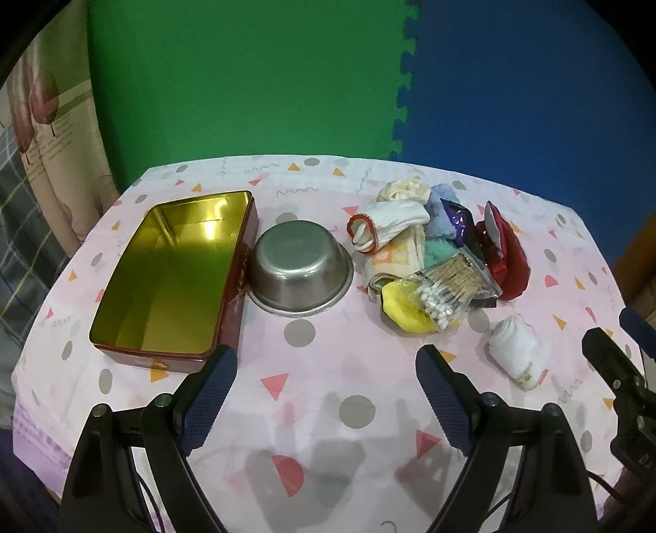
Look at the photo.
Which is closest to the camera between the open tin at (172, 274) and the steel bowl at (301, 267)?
the steel bowl

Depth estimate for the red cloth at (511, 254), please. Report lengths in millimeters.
231 mm

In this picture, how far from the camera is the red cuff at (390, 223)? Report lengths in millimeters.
248 mm

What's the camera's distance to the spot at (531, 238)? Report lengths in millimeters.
344 mm

